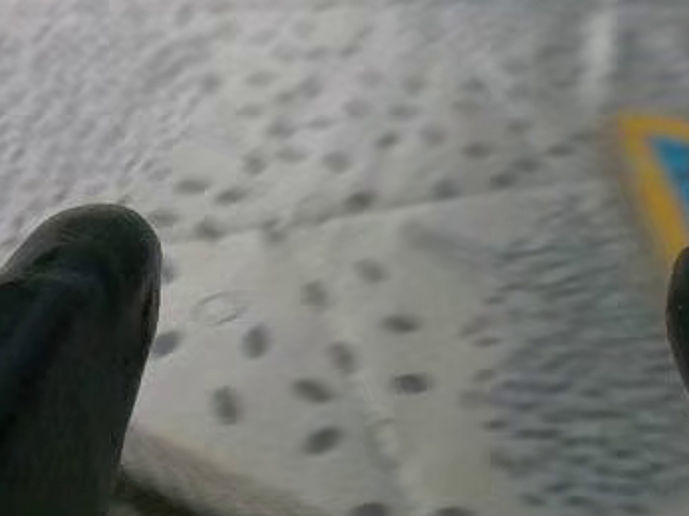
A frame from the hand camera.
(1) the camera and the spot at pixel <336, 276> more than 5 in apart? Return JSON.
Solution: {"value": true}
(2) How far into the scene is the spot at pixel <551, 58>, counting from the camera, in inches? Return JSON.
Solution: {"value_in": 12.2}
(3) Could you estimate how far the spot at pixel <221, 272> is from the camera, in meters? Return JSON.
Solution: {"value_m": 0.206}
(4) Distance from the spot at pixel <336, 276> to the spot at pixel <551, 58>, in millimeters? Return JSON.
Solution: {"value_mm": 153}
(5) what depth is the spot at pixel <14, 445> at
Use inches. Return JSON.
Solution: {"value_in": 2.5}
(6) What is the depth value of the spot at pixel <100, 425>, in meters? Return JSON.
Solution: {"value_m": 0.081}
